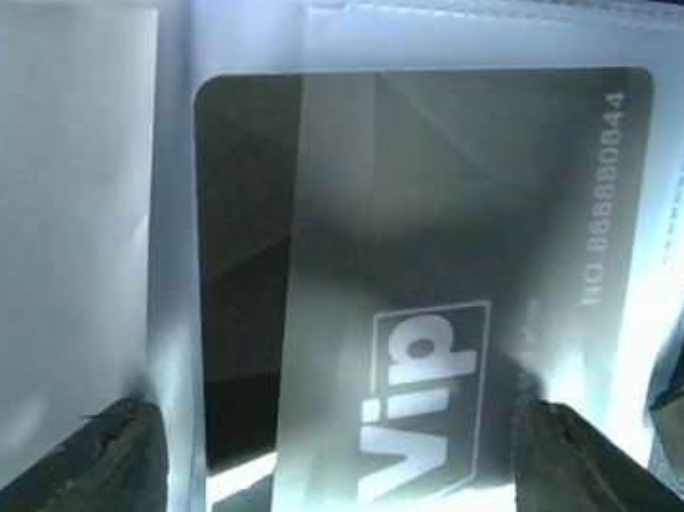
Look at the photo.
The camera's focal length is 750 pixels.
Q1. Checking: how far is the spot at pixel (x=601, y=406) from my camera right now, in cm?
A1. roughly 10.6 cm

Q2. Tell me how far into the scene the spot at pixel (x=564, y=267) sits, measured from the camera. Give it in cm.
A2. roughly 9.5 cm

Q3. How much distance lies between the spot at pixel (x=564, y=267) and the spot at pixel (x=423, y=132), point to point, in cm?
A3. roughly 2.7 cm

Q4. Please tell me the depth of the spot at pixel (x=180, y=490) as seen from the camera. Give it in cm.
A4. roughly 9.3 cm

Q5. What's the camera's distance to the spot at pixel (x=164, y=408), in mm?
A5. roughly 89 mm

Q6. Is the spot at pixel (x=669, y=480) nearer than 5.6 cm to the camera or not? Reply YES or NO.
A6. NO

